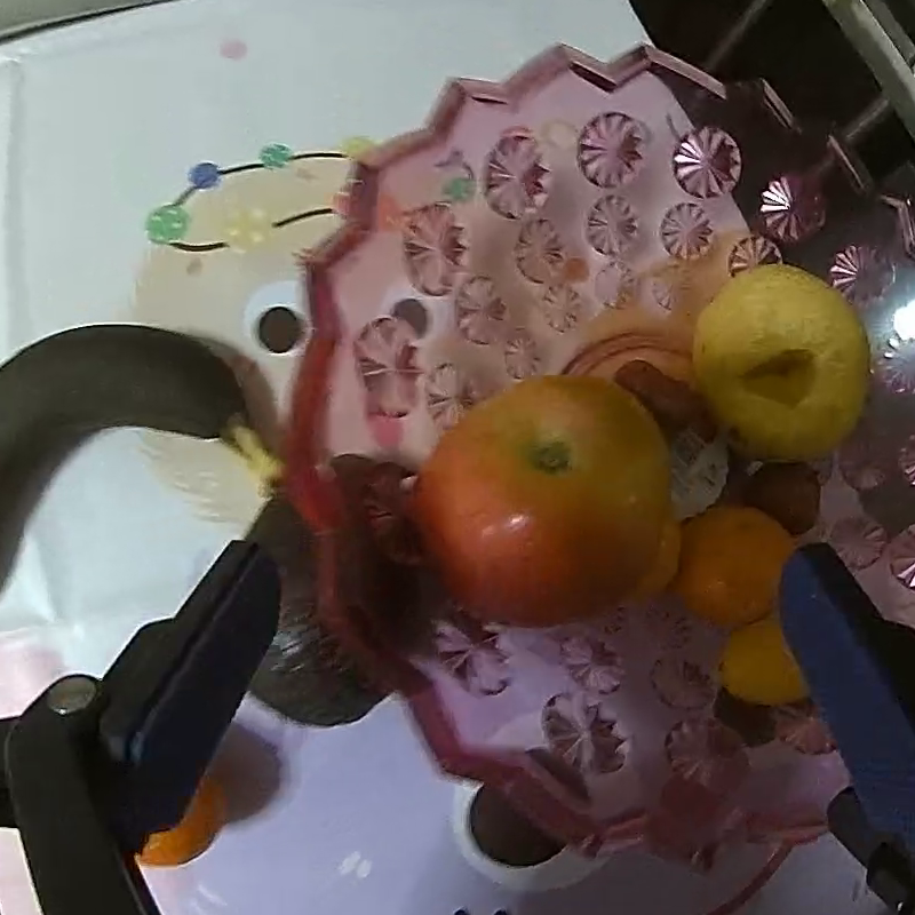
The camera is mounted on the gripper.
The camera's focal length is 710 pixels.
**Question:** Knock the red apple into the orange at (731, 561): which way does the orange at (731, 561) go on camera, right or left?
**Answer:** right

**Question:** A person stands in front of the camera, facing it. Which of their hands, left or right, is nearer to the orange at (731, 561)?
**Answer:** left

